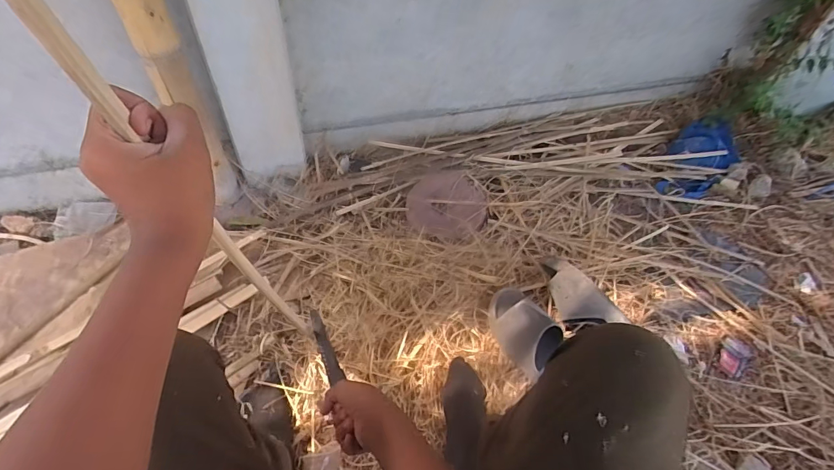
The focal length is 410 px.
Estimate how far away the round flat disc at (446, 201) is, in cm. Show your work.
Edge pixels: (406, 204), (487, 204)
Real size ≈ 21.7 cm
Size in the image = 487 − 406 = 81 px
Distance from the camera = focal length × real size / size in the image = 410 × 21.7 / 81 = 109.8 cm
